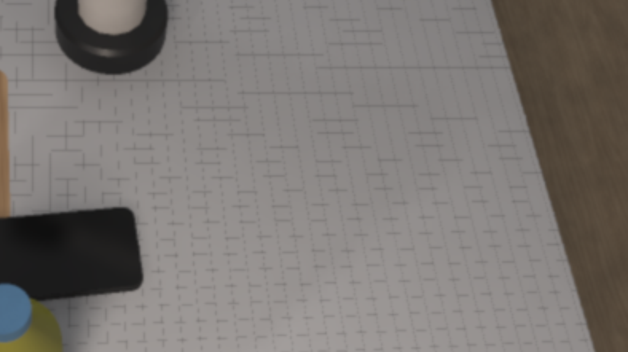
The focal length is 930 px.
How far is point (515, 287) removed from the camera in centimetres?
80.4

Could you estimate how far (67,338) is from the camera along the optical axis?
69.5 cm

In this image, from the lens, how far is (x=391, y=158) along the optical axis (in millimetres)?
842

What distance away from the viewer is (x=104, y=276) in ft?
2.35

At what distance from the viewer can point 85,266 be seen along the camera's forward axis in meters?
0.72
